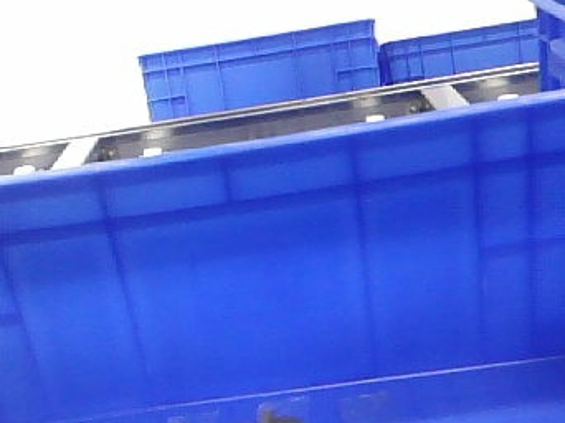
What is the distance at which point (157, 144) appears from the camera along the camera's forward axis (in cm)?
105.1

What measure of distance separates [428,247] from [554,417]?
0.360 ft

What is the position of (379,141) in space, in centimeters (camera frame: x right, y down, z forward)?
(5.0, -3.6, 42.6)

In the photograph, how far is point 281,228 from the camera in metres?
0.440

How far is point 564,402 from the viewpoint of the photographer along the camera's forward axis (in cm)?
43.3

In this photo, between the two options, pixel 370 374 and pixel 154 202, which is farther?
pixel 370 374

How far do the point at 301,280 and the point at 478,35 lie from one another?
126.7 cm

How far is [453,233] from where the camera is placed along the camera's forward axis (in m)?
0.444

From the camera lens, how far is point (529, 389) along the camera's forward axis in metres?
0.447

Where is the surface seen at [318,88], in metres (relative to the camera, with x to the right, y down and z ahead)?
(0.058, -0.203, 1.359)

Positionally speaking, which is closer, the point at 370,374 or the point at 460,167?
the point at 460,167

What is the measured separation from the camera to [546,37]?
26.40 inches

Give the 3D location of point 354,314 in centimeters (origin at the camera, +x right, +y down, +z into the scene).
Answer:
(4.1, 5.9, 45.8)

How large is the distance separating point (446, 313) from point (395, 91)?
0.619 metres

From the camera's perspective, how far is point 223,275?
1.469ft

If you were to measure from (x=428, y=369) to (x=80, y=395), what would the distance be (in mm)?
206

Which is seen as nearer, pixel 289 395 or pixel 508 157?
pixel 508 157

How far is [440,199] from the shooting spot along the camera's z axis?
1.433 feet

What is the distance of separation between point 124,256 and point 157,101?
0.943 m

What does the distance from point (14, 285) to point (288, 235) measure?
0.157 m

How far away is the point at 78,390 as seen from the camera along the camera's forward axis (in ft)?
1.546
